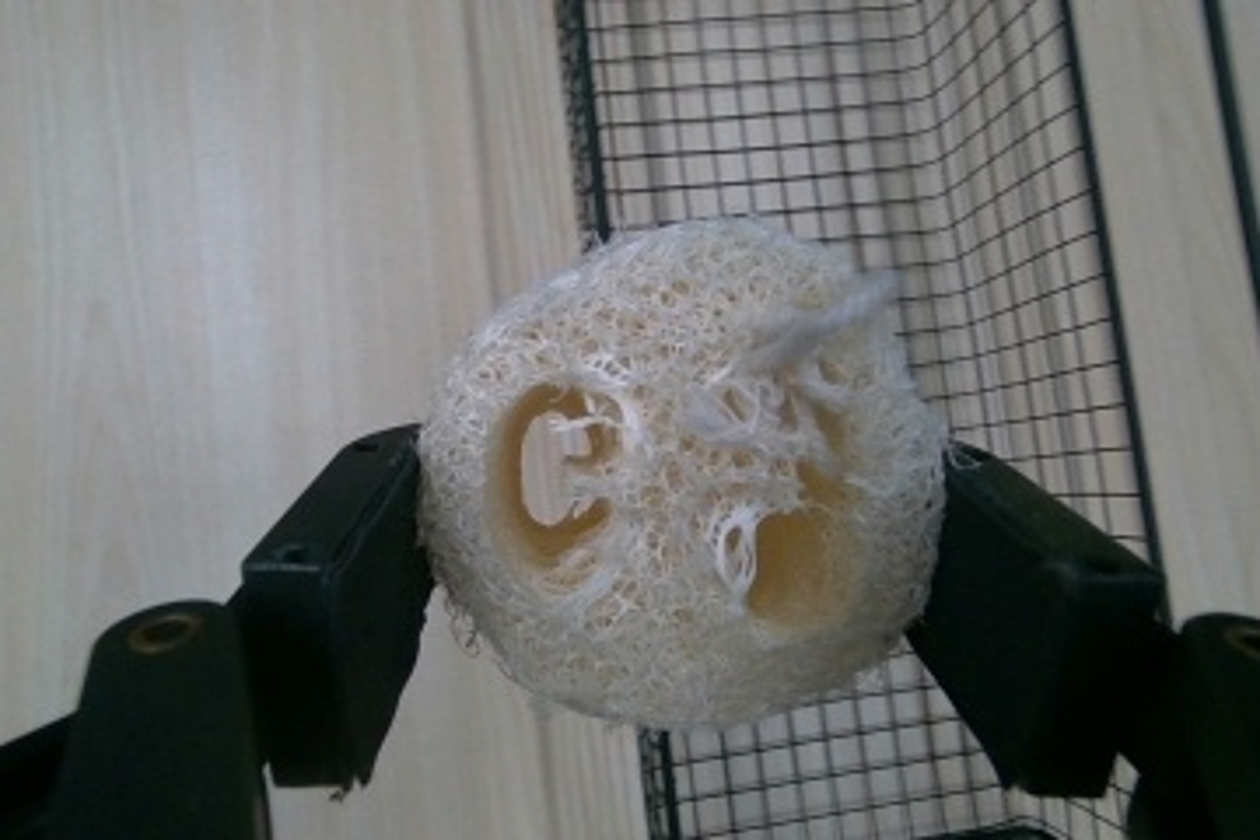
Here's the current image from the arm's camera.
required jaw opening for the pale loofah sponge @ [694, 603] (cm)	5.4
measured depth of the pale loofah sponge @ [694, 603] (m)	0.076
